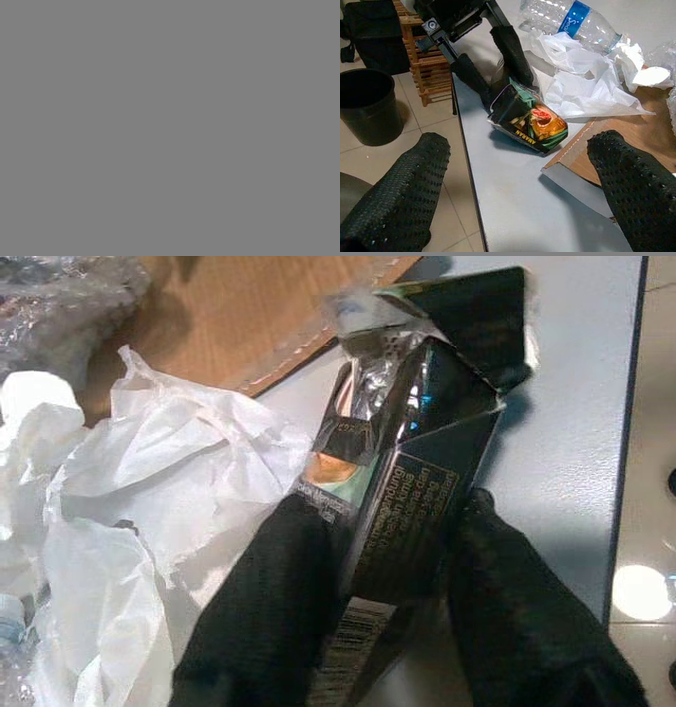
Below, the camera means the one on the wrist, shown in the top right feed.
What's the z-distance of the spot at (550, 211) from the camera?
Depth: 5.0 inches.
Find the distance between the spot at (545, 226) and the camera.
Depth: 4.7 inches.
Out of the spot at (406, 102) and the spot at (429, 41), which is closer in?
Looks like the spot at (429, 41).
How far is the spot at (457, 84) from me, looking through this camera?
Approximately 7.7 inches.
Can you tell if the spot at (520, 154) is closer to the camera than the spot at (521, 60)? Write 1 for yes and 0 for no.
1
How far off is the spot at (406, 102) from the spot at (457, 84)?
38.8 inches or so.
